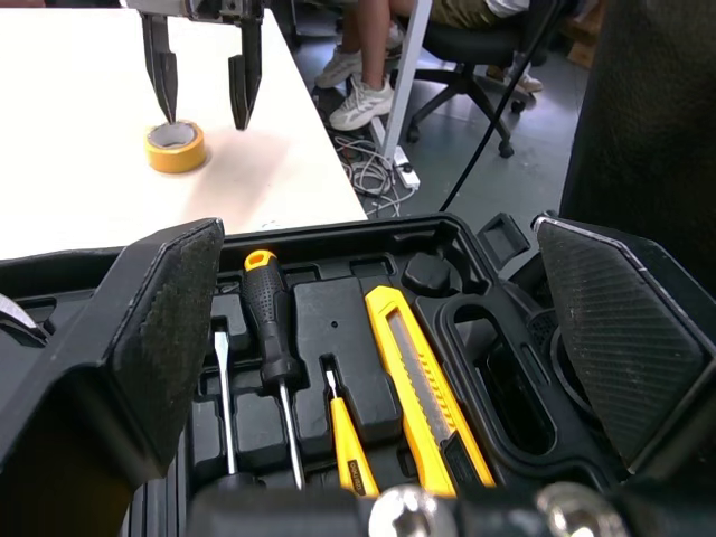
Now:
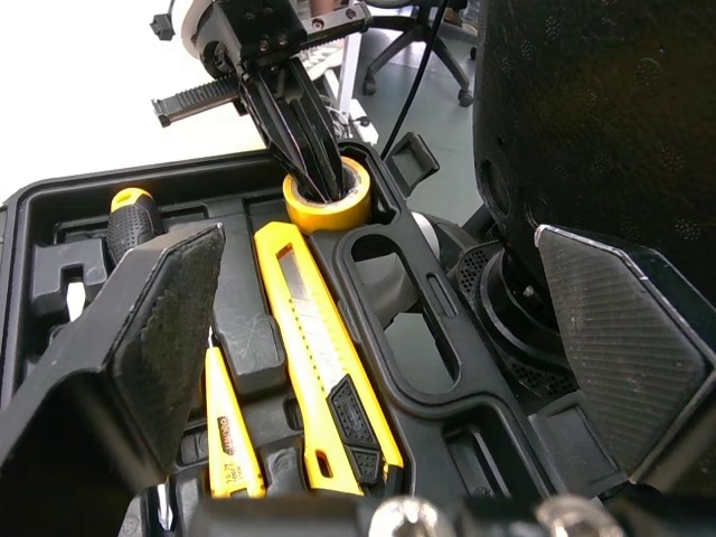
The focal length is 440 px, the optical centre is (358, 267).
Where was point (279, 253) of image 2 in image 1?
[388, 315]
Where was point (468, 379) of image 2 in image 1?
[564, 444]
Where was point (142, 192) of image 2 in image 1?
[271, 255]
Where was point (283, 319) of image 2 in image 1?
[396, 376]
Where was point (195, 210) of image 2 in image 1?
[308, 269]
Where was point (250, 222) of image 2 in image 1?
[360, 285]
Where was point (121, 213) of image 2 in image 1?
[256, 273]
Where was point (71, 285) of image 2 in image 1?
[217, 334]
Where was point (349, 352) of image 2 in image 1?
[455, 410]
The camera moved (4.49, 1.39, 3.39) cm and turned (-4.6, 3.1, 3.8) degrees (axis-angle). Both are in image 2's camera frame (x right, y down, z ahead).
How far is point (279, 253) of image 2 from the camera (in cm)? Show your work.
Match in image 1: (388, 315)
Lens distortion: small
Corrected for the turn = (388, 315) rotated by (4.6, -3.1, -3.8) degrees = (366, 278)
Parallax in x = 366 - 279 = 87 px
Pixels from centre = 366 - 358 = 8 px
Depth = (focal length * move right - pixels from centre * move ahead) / parallax = (440 * 4.49 - 8 * 3.39) / 87 = (1975.6 - 27.12) / 87 = 1948.48 / 87 = 22.4 cm
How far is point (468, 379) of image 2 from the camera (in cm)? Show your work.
Match in image 1: (564, 444)
Lens distortion: small
Corrected for the turn = (564, 444) rotated by (4.6, -3.1, -3.8) degrees = (540, 388)
Parallax in x = 540 - 468 = 72 px
Pixels from centre = 540 - 358 = 182 px
Depth = (focal length * move right - pixels from centre * move ahead) / parallax = (440 * 4.49 - 182 * 3.39) / 72 = (1975.6 - 616.98) / 72 = 1358.62 / 72 = 18.9 cm
